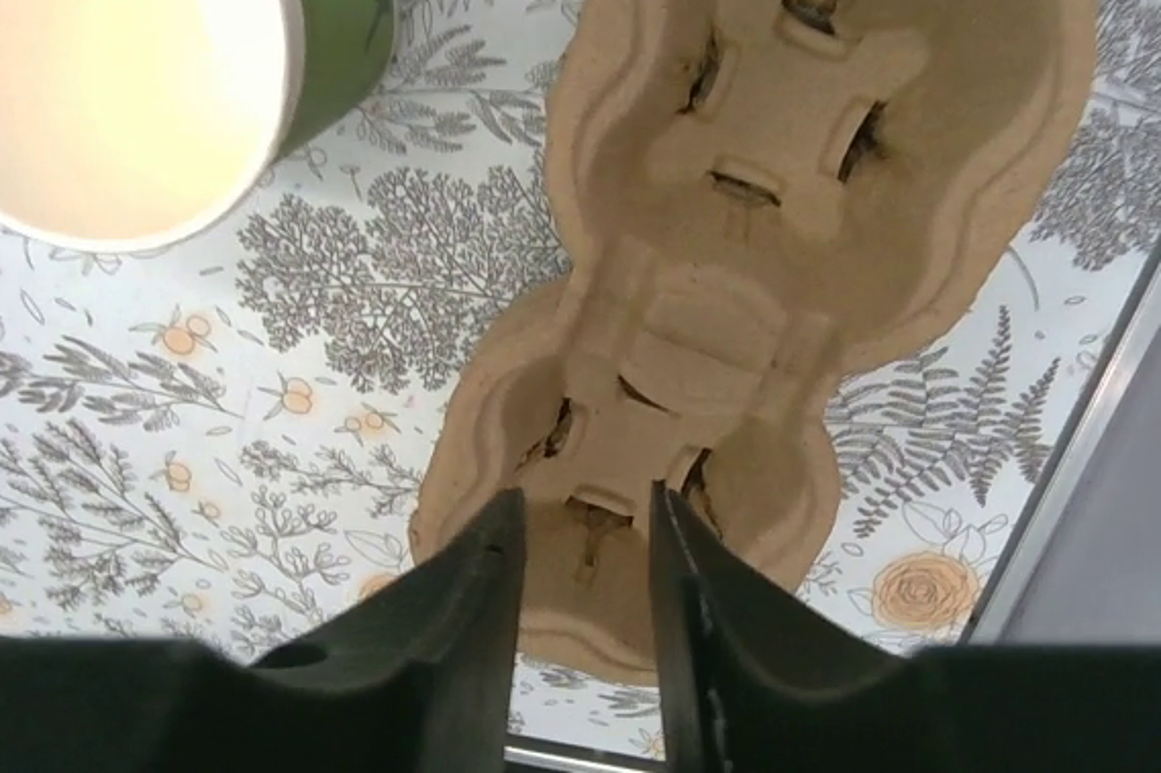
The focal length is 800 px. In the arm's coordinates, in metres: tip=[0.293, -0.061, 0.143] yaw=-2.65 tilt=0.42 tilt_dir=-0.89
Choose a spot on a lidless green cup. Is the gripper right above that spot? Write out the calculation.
Lidless green cup: pixel (141, 56)
Spot straight below the gripper: (610, 370)
Gap right in the image ~ -0.084 m
Gap up in the image ~ 0.076 m
Image right, in the arm's axes = (cos(yaw), sin(yaw)) = (cos(-2.65), sin(-2.65)) = (-0.882, -0.472)
Image up, in the arm's axes = (-sin(yaw), cos(yaw)) = (0.472, -0.882)
Move = gap right * image right + gap up * image up = -0.084 * (-0.882, -0.472) + 0.076 * (0.472, -0.882) = (0.110, -0.027) m
Target = tip + move = (0.293, -0.061) + (0.110, -0.027) = (0.403, -0.088) m
Distance to move = sqrt(0.110**2 + (-0.027)**2) = 0.113 m
Lined up (within 0.02 m)? 0.113 >= 0.02, so no
